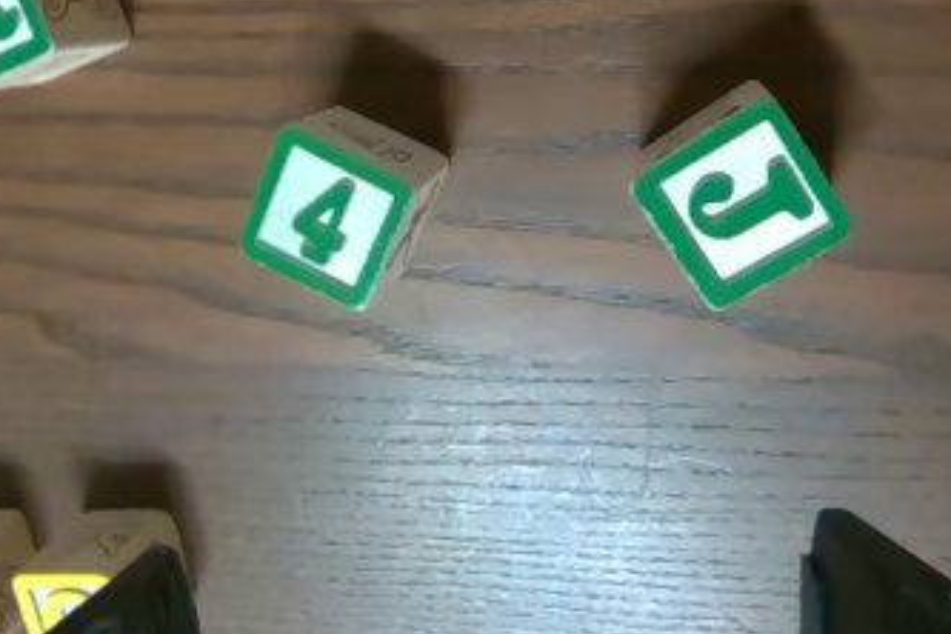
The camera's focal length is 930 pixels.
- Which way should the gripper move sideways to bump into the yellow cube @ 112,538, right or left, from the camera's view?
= left
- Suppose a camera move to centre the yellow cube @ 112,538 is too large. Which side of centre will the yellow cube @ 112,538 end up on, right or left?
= right
